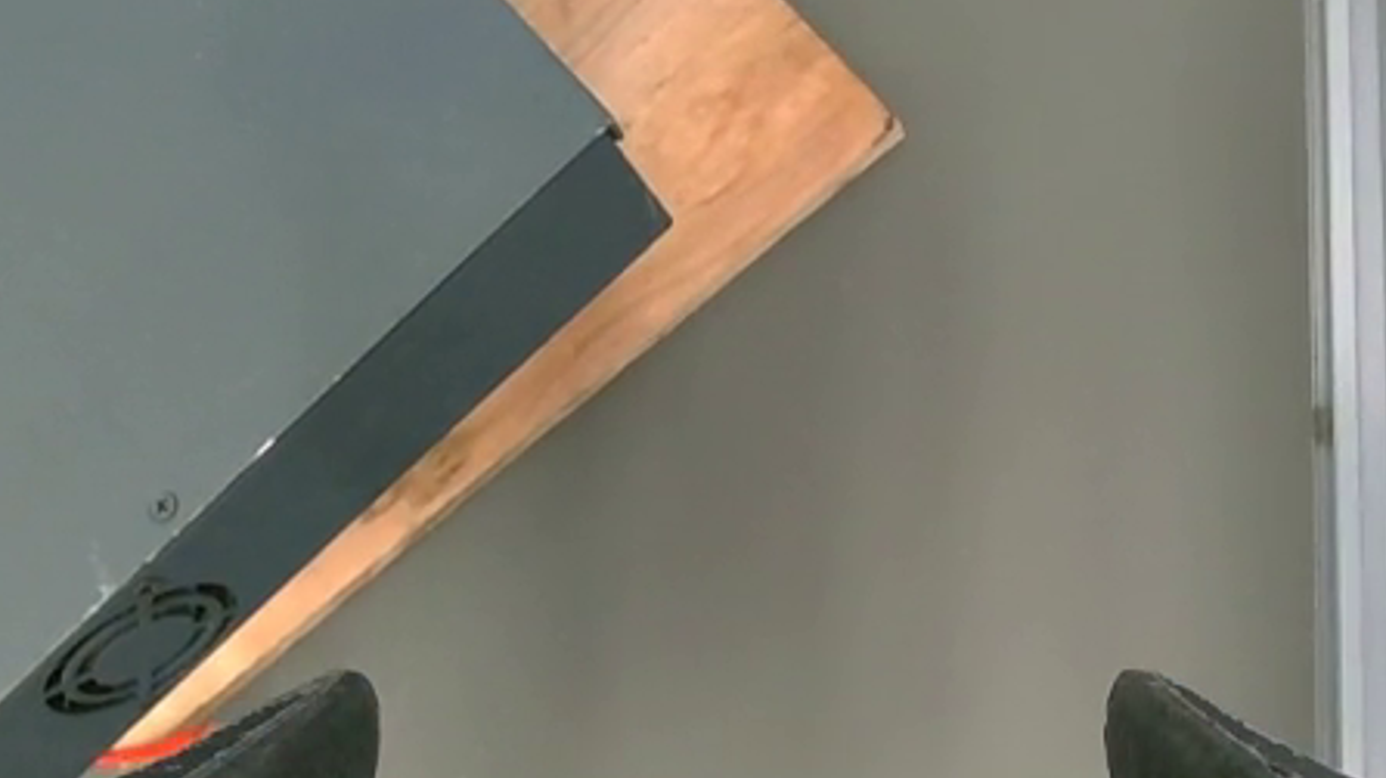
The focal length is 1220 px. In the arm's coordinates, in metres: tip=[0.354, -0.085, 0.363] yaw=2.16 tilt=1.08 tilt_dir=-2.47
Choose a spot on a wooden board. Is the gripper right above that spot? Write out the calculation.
Wooden board: pixel (748, 119)
Where the gripper would land: (881, 753)
Offset right in the image ≈ -0.054 m
Offset up in the image ≈ 0.270 m
Image right, in the arm's axes = (cos(yaw), sin(yaw)) = (cos(2.16), sin(2.16)) = (-0.556, 0.831)
Image up, in the arm's axes = (-sin(yaw), cos(yaw)) = (-0.831, -0.556)
Move = offset right * image right + offset up * image up = -0.054 * (-0.556, 0.831) + 0.270 * (-0.831, -0.556) = (-0.194, -0.195) m
Goal = tip + move = (0.354, -0.085) + (-0.194, -0.195) = (0.160, -0.280) m
Distance to move = sqrt((-0.194)^2 + (-0.195)^2) = 0.275 m
Lined up (within 0.02 m)? 0.275 >= 0.02, so no
